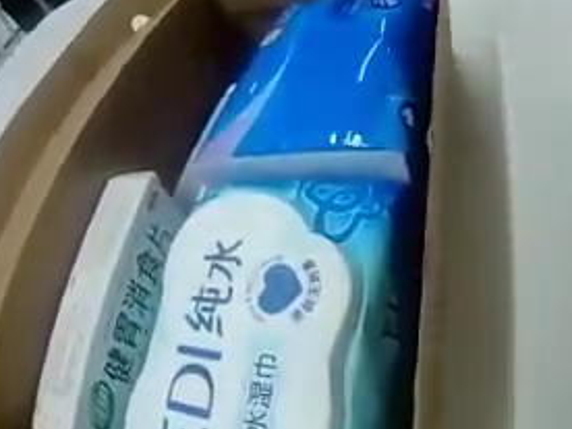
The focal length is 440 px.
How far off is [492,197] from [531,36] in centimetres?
15.2

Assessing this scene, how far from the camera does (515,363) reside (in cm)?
14.9

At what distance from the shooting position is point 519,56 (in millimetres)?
248

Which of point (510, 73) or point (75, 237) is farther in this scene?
point (510, 73)

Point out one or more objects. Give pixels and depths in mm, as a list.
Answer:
- blue soft pack [324,77]: 185 mm
- slim white carton [100,316]: 152 mm

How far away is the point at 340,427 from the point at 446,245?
4.39 inches

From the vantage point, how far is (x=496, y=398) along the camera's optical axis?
5.70 inches

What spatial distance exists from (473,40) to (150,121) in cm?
21.7

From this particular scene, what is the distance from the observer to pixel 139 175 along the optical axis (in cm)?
18.6

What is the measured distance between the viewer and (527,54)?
9.73 inches

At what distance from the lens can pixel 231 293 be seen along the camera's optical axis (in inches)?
5.42

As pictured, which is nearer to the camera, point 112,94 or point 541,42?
point 112,94

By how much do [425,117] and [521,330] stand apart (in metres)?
0.097

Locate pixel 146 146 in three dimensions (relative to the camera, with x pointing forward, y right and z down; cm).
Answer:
(21.8, -7.4, -3.6)

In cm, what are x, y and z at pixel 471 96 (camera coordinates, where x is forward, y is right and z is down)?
(23.9, 10.6, -7.4)

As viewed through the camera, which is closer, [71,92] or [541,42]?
[541,42]

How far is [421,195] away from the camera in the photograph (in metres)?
0.157

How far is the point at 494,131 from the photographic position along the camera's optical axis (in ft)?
0.717
